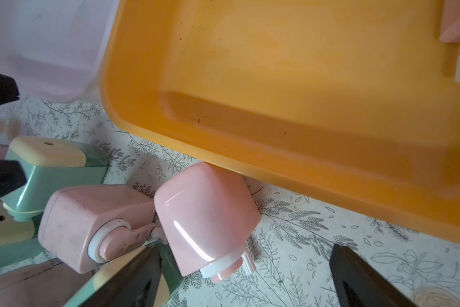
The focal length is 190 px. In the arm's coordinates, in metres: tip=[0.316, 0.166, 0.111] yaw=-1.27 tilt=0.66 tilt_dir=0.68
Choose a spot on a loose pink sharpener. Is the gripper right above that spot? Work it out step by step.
Loose pink sharpener: at (206, 219)
Going straight down, the gripper lands at: (273, 220)
Gap right in the picture: about -0.037 m
Gap up in the picture: about 0.012 m
Picture right, in the arm's axes = (cos(yaw), sin(yaw)) = (cos(-1.27), sin(-1.27)) = (0.296, -0.955)
Picture up, in the arm's axes = (-sin(yaw), cos(yaw)) = (0.955, 0.296)
Move = gap right * picture right + gap up * picture up = -0.037 * (0.296, -0.955) + 0.012 * (0.955, 0.296) = (0.001, 0.039) m
Target = tip + move = (0.316, 0.166) + (0.001, 0.039) = (0.317, 0.205) m
Distance to move = sqrt(0.001^2 + 0.039^2) = 0.039 m
Lined up (within 0.02 m)? 0.039 >= 0.02, so no
